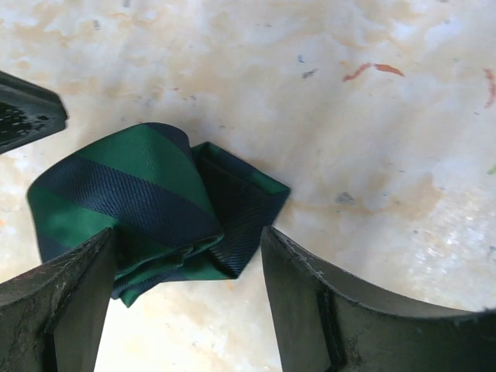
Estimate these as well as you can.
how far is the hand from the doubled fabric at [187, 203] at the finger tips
1.6 cm
